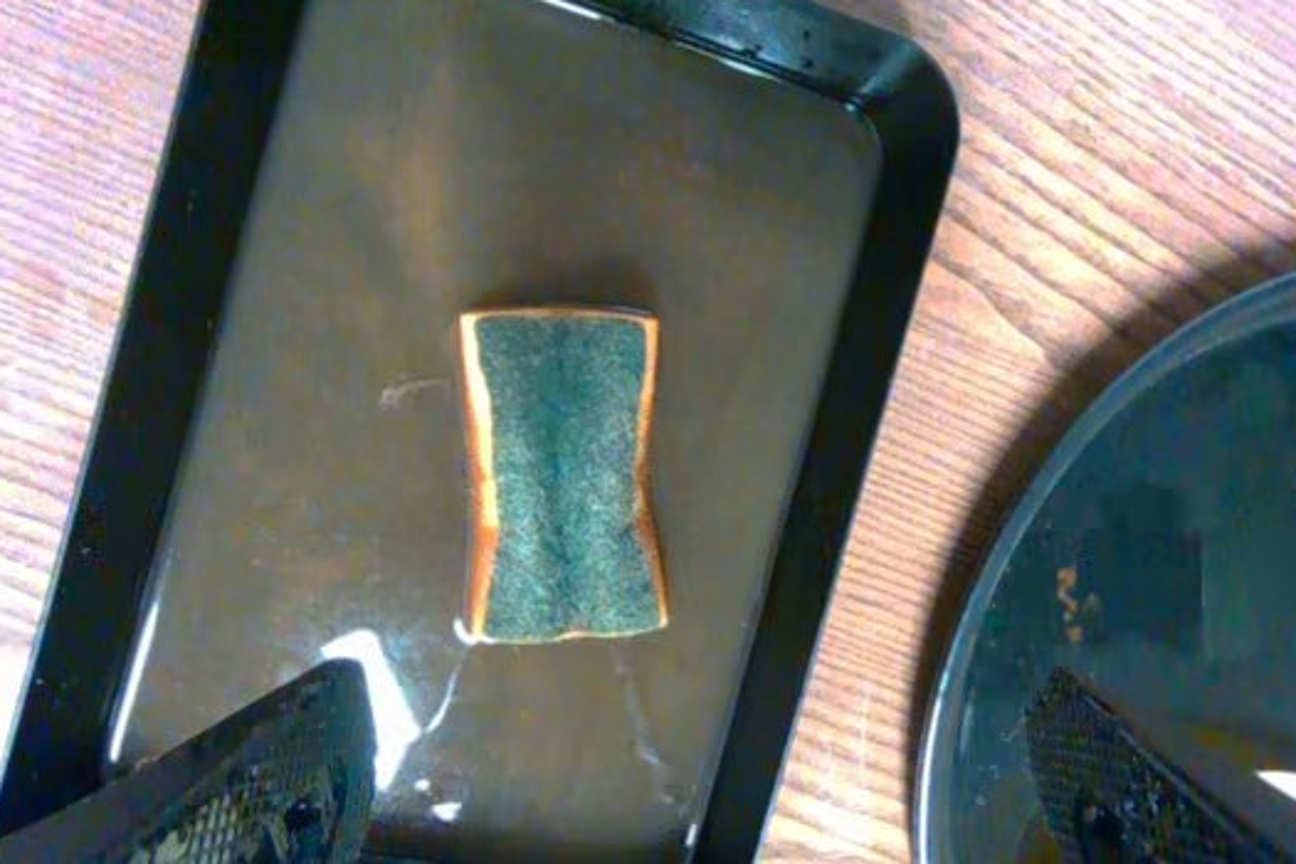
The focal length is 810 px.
How wide must the gripper open to fit around the sponge? A rough figure will do.
2 inches
Camera-to-small black tray range? A rough figure will do.
9 inches
How much distance separates the camera from the sponge? A rough figure will do.
9 inches
Looking at this picture, how long is the sponge? A rough figure will do.
4 inches
